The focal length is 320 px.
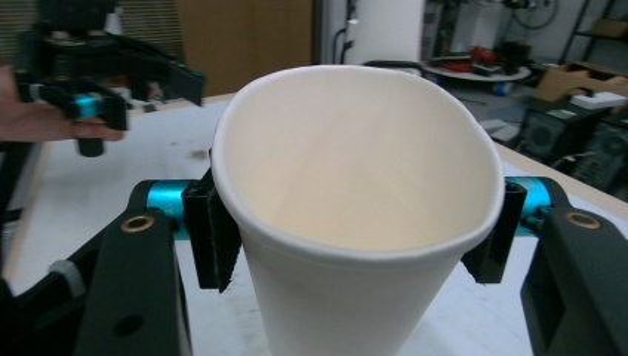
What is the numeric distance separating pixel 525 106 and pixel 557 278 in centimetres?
277.9

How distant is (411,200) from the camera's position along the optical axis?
99 mm

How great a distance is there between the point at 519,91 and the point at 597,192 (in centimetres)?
269.4

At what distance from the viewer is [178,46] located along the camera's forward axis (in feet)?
5.794

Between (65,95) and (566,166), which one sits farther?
(566,166)

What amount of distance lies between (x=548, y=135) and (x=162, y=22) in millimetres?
1908

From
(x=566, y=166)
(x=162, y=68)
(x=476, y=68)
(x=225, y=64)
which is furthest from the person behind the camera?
(x=476, y=68)

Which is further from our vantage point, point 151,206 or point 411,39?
point 411,39

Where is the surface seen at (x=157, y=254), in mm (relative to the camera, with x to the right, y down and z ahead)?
(-30, 15, 61)

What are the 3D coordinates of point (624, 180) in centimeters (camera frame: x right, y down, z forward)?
(132.8, 1.2, 137.0)

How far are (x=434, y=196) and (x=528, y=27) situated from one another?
3.504 metres

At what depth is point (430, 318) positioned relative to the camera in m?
0.221

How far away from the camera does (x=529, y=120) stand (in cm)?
135.9

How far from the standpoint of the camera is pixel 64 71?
0.749 feet

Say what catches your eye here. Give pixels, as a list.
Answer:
- cup (356, 215)

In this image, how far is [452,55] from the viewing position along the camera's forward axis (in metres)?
2.684

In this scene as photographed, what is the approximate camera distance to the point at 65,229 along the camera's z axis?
0.291 metres

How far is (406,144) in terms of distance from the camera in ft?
0.323
